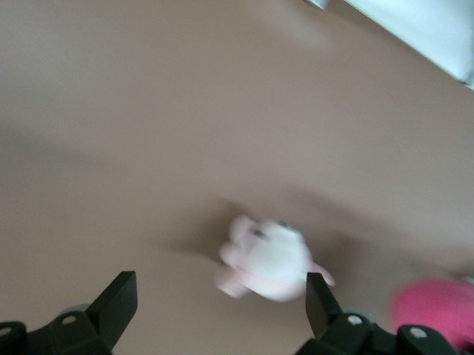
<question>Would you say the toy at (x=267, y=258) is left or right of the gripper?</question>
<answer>Right</answer>
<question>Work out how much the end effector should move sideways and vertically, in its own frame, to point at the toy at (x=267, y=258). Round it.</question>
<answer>Right by 5 cm / down by 7 cm</answer>
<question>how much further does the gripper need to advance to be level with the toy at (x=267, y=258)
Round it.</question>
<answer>Around 23 cm</answer>
